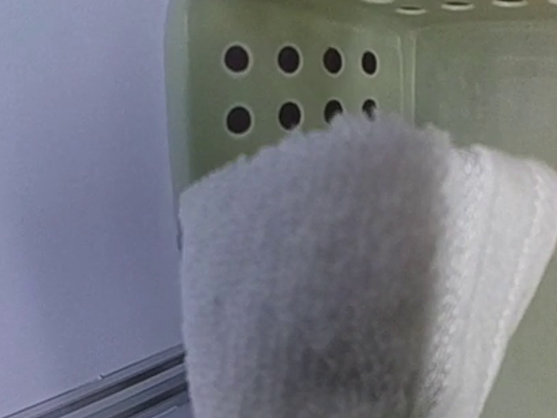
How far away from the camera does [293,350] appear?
2.15 inches

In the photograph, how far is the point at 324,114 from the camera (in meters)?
0.124

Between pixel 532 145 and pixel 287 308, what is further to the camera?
pixel 532 145

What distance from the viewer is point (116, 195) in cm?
26.1

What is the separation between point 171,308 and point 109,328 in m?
0.049

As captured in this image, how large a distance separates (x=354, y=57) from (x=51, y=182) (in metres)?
0.183

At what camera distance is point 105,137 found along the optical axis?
0.244 m

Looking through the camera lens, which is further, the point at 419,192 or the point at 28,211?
the point at 28,211

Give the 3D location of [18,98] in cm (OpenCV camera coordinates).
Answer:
(-13.4, -5.7, 20.3)

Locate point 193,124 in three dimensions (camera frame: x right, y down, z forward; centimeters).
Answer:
(-2.0, -1.9, 10.1)

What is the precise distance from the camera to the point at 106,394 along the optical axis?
0.942 feet

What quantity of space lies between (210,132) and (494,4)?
7.8 centimetres

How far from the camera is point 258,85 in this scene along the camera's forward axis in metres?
0.109

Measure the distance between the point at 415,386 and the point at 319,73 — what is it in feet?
0.299

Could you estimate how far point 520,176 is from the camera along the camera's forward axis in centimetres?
5.8

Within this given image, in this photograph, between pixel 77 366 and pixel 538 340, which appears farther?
pixel 77 366

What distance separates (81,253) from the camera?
0.843ft

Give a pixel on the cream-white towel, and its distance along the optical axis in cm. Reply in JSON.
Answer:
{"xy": [330, 339], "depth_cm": 5.3}
